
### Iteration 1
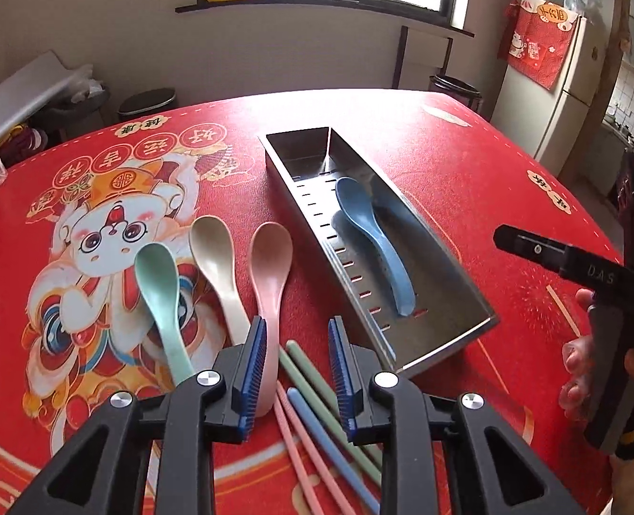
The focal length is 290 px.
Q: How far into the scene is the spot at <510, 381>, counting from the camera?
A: 18 cm.
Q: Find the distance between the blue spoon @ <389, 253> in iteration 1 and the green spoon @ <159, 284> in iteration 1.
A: 18 cm.

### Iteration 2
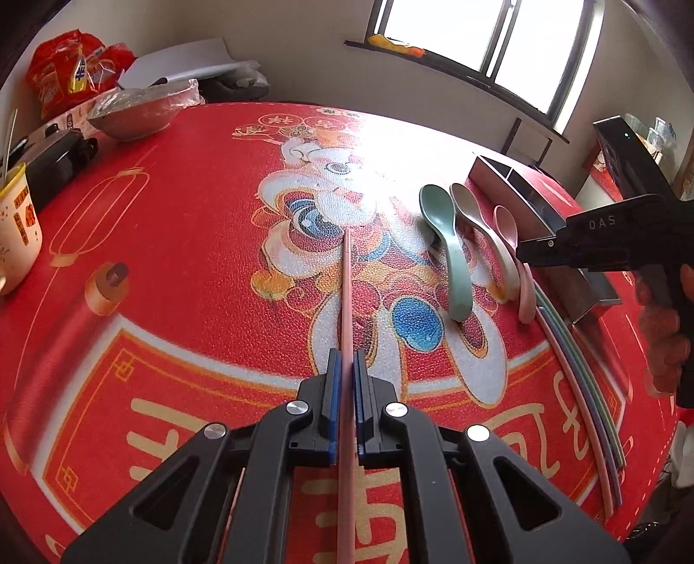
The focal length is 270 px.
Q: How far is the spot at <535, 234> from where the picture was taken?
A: 24 cm.
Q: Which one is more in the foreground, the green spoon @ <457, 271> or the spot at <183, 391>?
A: The spot at <183, 391>.
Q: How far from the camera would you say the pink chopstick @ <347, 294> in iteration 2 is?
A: 16 cm.

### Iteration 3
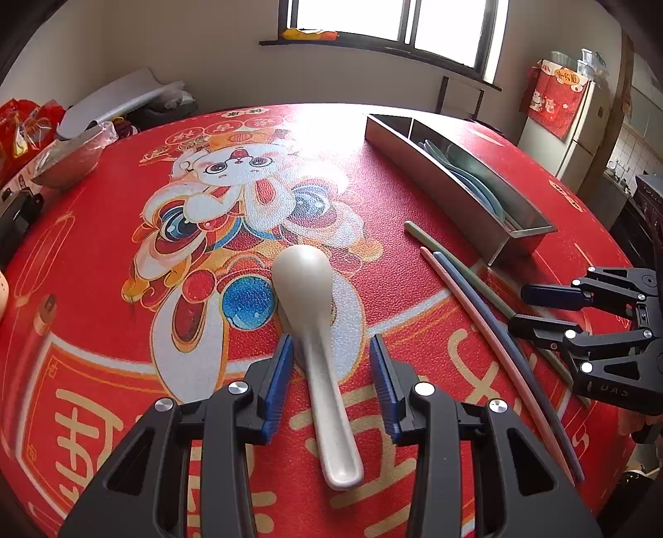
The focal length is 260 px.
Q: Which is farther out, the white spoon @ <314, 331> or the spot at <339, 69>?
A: The spot at <339, 69>.
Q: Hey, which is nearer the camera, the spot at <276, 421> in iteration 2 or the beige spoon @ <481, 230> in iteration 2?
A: The spot at <276, 421> in iteration 2.
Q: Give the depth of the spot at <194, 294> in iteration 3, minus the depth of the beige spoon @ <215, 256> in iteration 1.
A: -8 cm.

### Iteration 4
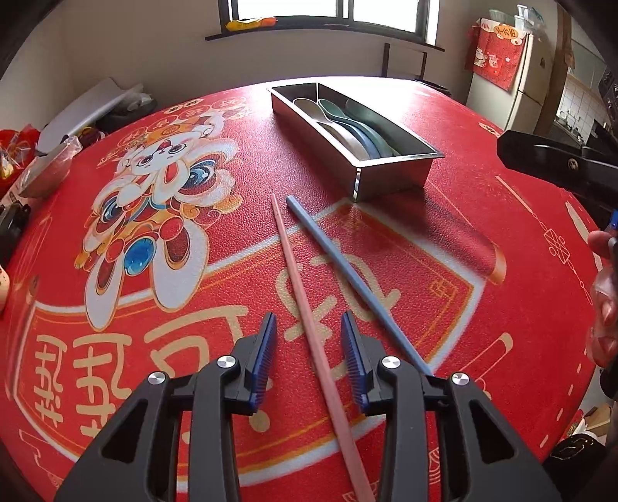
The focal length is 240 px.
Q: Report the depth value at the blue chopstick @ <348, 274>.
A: 14 cm.
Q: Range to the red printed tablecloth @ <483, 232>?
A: 17 cm.
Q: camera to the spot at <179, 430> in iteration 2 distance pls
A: 9 cm.
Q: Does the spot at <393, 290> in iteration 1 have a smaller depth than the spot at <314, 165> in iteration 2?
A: Yep.
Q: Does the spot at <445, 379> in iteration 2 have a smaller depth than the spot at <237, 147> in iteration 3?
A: Yep.
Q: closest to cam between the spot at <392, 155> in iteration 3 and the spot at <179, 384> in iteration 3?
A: The spot at <179, 384> in iteration 3.
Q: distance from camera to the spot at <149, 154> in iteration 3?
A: 30 cm.
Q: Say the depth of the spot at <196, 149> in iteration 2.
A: 26 cm.
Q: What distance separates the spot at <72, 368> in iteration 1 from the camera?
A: 15 cm.
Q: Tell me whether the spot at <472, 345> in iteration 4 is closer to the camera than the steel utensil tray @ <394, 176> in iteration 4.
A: Yep.
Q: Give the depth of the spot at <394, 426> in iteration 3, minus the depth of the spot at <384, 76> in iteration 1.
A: -119 cm.
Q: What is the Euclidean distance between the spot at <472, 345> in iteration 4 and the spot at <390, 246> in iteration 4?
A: 9 cm.
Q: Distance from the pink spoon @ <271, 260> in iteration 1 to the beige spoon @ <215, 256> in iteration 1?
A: 5 cm.
